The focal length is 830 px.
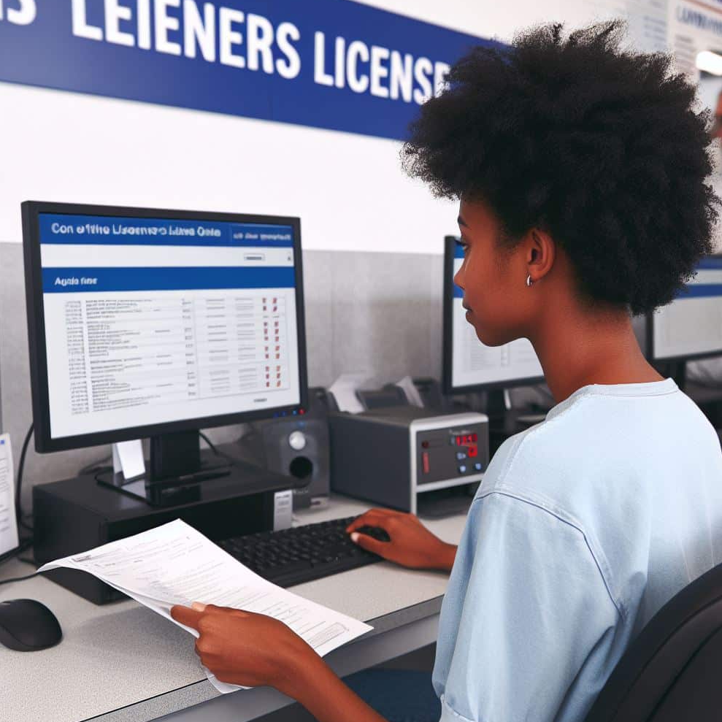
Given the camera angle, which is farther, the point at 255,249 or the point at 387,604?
the point at 255,249

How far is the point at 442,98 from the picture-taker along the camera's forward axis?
861 mm

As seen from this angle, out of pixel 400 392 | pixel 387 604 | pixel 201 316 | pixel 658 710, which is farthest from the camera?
pixel 400 392

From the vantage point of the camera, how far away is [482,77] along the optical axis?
821 mm

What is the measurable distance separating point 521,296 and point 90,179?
1050 mm

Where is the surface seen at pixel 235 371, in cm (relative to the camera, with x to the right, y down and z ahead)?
(-22, 2, 143)

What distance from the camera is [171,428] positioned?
1342 millimetres

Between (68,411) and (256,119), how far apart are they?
2.85 feet

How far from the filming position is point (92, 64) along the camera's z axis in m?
1.54

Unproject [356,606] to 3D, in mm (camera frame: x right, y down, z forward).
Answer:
(-6, 327, 1103)

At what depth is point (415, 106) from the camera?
84.4 inches

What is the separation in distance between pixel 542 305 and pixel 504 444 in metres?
0.16

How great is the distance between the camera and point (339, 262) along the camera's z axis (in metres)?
1.95

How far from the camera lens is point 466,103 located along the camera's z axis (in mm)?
825

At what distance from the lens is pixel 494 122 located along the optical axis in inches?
31.0

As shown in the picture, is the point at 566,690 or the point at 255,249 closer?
the point at 566,690

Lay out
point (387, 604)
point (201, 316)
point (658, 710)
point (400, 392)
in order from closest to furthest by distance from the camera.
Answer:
point (658, 710) → point (387, 604) → point (201, 316) → point (400, 392)

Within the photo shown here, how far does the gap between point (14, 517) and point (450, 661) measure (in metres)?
0.80

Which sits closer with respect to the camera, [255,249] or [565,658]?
[565,658]

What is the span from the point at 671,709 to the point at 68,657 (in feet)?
2.20

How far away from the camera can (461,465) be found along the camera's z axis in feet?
5.26

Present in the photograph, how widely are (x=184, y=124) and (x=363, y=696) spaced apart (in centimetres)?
115

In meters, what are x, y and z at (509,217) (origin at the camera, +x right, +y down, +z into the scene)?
(0.14, -0.14, 0.80)
